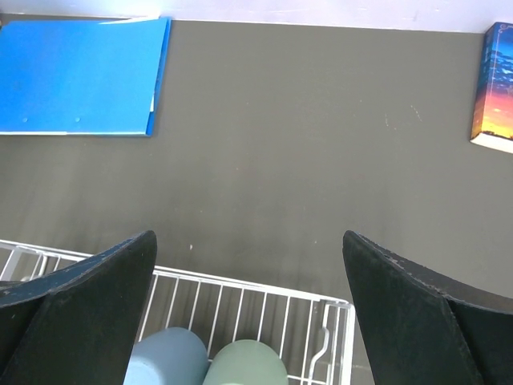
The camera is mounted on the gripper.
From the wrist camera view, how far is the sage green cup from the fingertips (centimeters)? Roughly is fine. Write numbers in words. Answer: Fifteen centimetres
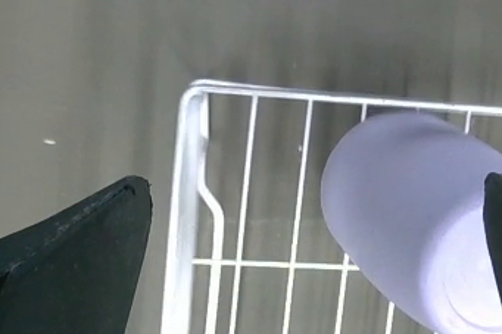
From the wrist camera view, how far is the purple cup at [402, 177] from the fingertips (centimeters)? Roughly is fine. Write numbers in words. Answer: Six centimetres
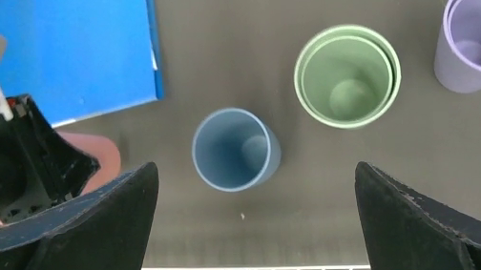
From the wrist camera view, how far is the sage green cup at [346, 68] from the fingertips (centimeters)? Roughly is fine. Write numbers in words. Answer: Twenty-eight centimetres
